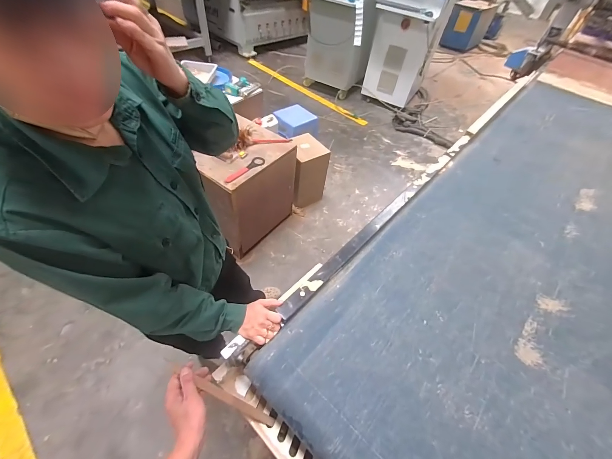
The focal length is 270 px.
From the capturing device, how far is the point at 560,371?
66.7 centimetres

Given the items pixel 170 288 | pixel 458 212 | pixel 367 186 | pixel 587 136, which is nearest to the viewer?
pixel 170 288

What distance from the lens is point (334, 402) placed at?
0.573 metres

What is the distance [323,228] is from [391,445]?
146.7 cm

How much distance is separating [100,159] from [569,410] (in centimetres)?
106.1

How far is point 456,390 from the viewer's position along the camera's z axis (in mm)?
614

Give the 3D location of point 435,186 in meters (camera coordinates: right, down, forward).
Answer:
(0.496, -0.166, 1.036)

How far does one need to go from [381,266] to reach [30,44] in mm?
786

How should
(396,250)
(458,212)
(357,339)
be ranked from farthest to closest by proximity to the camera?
(458,212), (396,250), (357,339)

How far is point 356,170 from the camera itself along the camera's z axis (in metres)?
2.358

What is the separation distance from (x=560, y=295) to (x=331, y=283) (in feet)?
2.258

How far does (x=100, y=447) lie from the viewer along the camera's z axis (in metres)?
1.062

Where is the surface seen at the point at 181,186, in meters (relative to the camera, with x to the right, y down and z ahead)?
(-0.259, -0.089, 0.561)

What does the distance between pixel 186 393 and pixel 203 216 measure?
362 millimetres

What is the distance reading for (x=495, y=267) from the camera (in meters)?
0.842

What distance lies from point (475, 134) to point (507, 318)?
91.8 centimetres

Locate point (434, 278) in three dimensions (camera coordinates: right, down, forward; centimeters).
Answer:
(38.1, 14.5, 80.0)

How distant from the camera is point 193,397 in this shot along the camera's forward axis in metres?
0.513

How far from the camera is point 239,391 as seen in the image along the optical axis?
701mm

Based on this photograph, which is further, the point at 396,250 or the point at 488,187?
the point at 488,187

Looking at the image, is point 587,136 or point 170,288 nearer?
point 170,288

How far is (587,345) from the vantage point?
722 millimetres
